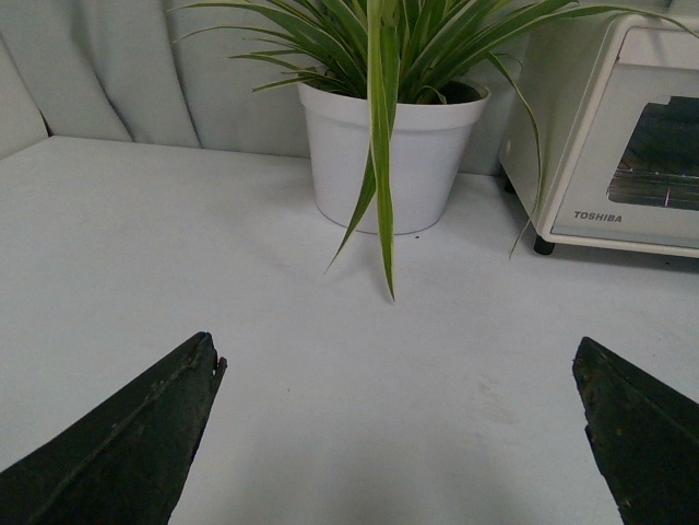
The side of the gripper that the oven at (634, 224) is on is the right.
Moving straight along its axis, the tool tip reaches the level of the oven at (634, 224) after 251 millimeters.
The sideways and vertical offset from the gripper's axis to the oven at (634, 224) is 228 millimeters to the right and 81 millimeters down.
